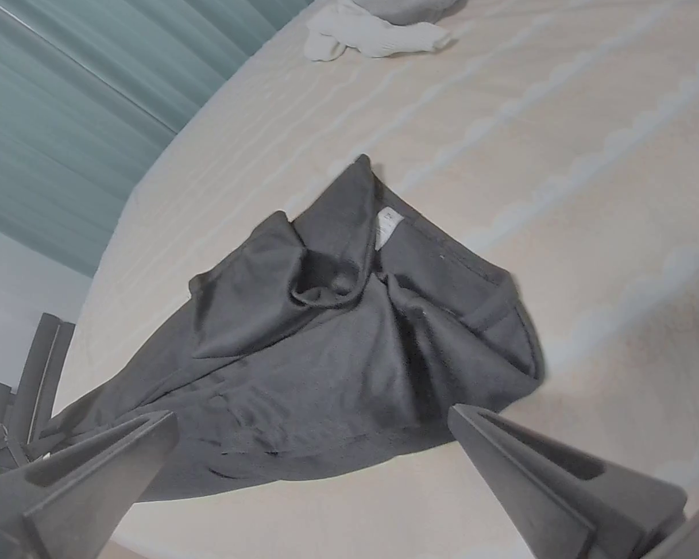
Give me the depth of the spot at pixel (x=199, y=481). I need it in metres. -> about 0.189 m
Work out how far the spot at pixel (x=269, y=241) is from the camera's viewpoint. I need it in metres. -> about 0.249 m
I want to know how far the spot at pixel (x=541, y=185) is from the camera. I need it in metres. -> about 0.160 m
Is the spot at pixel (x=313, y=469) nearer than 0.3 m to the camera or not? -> yes
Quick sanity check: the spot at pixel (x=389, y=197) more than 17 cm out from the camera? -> yes
